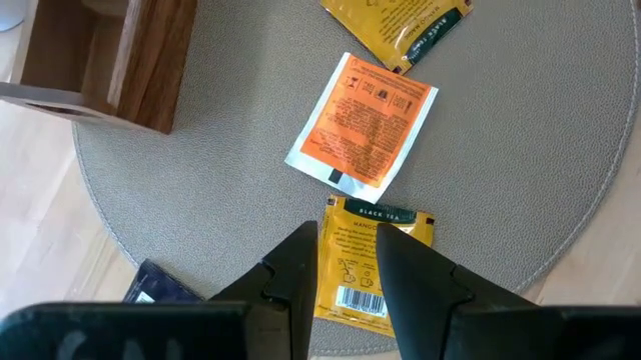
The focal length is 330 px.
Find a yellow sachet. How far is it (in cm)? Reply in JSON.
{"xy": [363, 275], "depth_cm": 19.9}
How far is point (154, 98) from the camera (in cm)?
22.5
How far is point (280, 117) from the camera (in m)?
0.220
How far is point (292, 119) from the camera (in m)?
0.219
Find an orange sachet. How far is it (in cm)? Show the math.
Pixel: (366, 124)
Edges: (331, 186), (389, 71)
Size in the image = √((389 − 331)² + (186 − 71)²) = 129 px
Real size ≈ 8.2 cm
Distance from the camera = focal length × real size ÷ size in the image = 330 × 8.2 ÷ 129 = 21.0 cm
